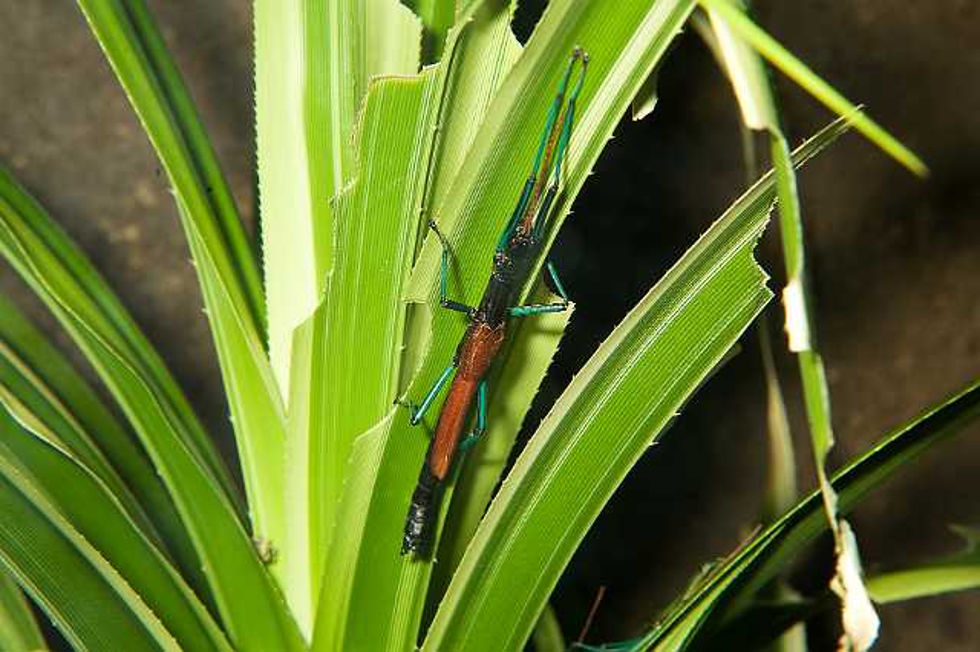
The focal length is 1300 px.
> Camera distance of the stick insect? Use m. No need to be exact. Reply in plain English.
The stick insect appears at a camera distance of 0.28 m.
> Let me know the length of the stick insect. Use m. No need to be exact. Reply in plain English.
Measured end to end, the stick insect is approximately 0.11 m.
